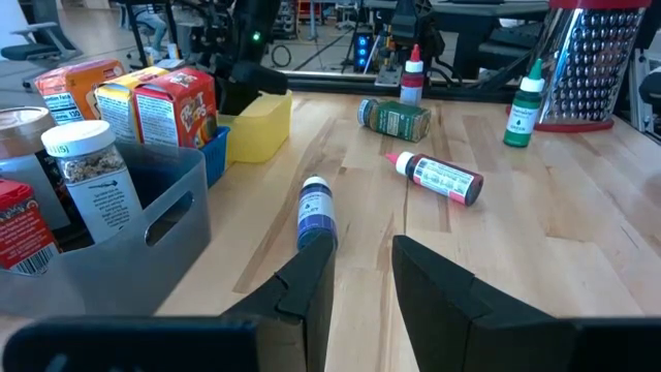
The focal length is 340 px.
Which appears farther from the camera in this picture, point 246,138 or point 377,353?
point 246,138

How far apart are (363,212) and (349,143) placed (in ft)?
0.472

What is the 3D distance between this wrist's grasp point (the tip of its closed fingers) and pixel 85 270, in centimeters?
18.8

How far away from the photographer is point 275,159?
417mm

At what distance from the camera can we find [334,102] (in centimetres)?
57.2

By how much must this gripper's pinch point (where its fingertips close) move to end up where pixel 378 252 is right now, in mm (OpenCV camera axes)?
(29, 36, 176)

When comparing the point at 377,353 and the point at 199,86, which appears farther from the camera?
the point at 199,86

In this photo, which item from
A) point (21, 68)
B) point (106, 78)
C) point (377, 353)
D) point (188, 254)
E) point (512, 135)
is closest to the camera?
point (377, 353)

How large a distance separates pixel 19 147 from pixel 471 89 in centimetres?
68.6

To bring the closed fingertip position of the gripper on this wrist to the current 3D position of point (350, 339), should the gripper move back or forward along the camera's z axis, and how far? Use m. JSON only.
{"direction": "forward", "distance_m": 0.115}

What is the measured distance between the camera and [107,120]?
13.77 inches

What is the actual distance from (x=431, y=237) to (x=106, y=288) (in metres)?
0.251

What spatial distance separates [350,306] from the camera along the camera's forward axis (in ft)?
0.802

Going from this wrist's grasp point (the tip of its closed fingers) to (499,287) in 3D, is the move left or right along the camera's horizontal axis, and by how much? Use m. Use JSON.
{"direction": "right", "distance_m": 0.118}

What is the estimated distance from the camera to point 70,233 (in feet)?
1.087

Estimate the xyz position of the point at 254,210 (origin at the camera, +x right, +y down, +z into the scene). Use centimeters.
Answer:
(-7.8, 2.3, 33.5)

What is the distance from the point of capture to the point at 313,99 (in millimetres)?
587

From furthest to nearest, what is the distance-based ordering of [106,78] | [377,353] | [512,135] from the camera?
[512,135], [106,78], [377,353]

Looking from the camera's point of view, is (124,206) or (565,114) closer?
(124,206)

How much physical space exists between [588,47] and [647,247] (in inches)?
14.57

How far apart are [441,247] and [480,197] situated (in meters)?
0.091

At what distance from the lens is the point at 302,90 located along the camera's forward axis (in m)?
0.698

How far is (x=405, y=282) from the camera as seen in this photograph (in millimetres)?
91

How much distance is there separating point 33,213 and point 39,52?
3.914 meters

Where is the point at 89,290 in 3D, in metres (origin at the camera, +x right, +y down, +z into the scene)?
(-0.154, 0.065, 0.209)

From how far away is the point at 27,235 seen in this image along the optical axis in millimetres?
256

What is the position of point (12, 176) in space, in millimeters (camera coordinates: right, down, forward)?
(-279, -10, 288)
